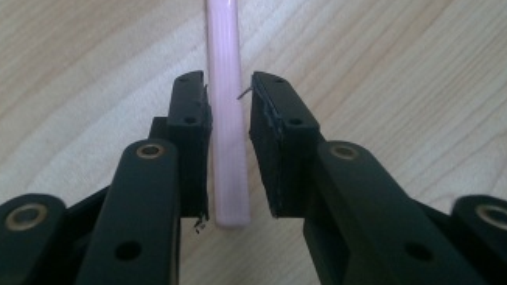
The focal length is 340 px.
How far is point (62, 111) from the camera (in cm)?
13.4
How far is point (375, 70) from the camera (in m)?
0.142
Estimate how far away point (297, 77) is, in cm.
14.1
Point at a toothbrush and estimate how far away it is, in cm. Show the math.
Location: (227, 164)
Opposite edges: (208, 74), (239, 72)
Size in pixels = √((239 − 208)² + (74 − 72)²) = 31 px
Real size ≈ 1.3 cm
Depth = focal length × real size / size in pixels = 340 × 1.3 / 31 = 14.3 cm
